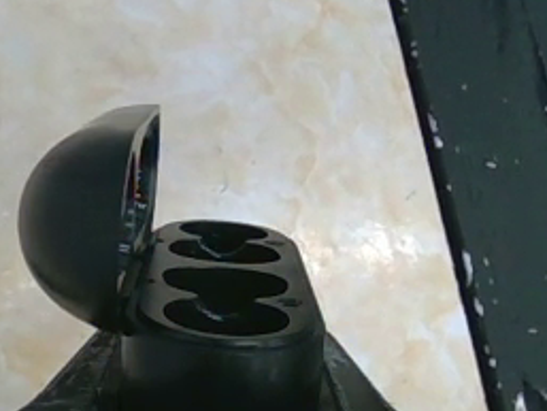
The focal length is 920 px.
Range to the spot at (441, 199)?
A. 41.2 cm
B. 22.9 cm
A.

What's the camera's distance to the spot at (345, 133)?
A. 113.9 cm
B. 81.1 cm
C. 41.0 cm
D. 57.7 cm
C.

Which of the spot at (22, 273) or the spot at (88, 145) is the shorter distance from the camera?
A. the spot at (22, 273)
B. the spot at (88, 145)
B.

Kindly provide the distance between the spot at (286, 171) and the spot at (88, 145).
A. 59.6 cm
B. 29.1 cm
B.

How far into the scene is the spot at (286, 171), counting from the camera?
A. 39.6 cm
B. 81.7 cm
A.

